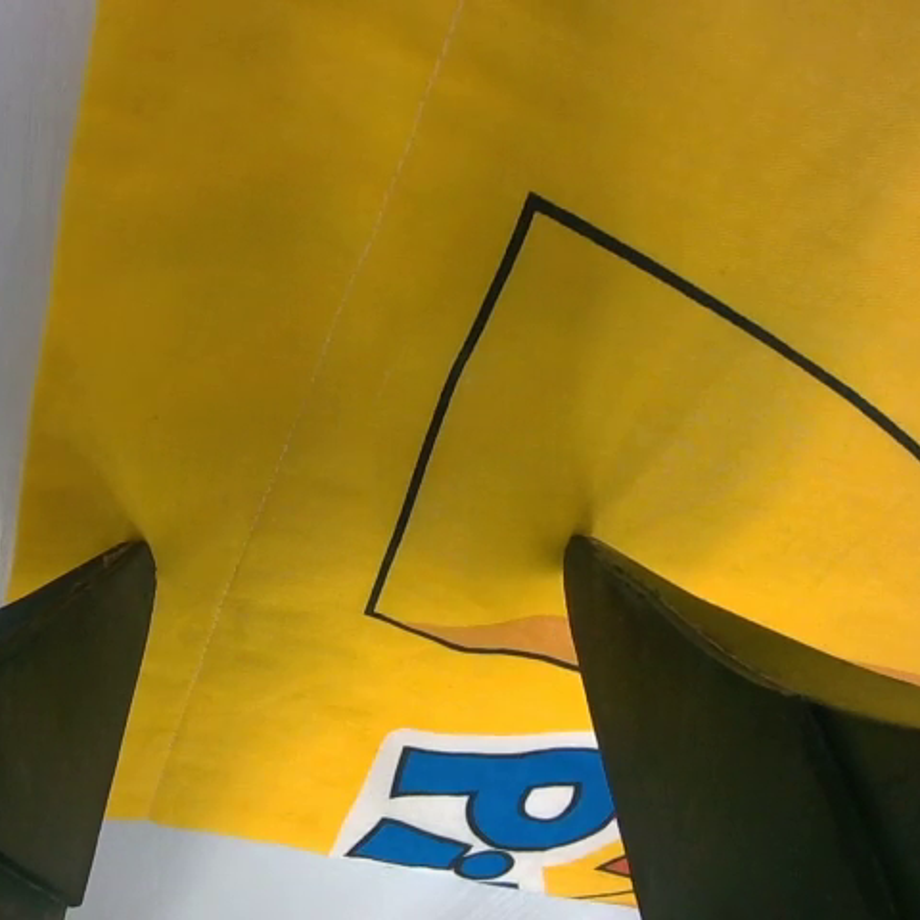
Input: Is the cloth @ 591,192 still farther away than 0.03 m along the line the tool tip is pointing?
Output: no
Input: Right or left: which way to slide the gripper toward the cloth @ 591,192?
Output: Should be right.
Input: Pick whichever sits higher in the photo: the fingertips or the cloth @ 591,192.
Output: In the photo, the cloth @ 591,192 appears higher than the fingertips.
